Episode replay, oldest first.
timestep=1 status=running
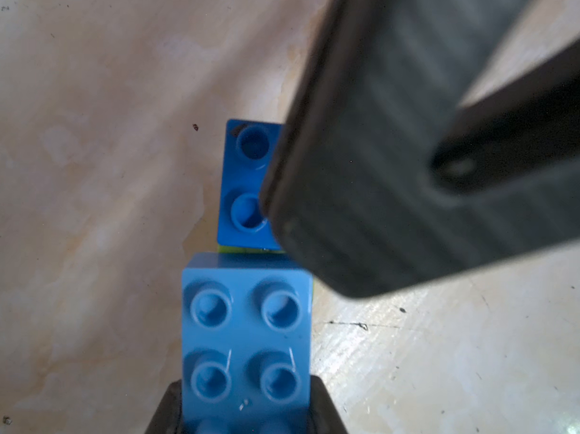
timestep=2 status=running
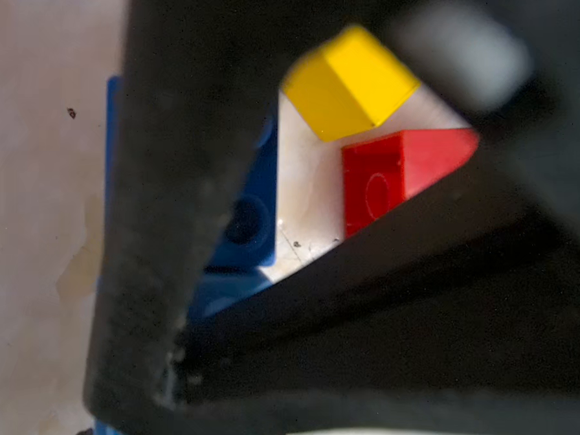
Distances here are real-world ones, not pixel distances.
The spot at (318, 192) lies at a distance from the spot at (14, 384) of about 11.0cm.
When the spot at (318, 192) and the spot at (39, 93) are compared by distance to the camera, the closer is the spot at (39, 93).
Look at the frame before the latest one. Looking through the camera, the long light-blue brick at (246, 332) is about 7.4cm away.
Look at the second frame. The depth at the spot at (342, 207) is 15.1cm.
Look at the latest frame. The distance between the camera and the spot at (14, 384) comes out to 11.4cm.
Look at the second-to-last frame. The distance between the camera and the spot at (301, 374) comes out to 7.6cm.
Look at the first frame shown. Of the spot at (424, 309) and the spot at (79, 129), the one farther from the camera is the spot at (424, 309).
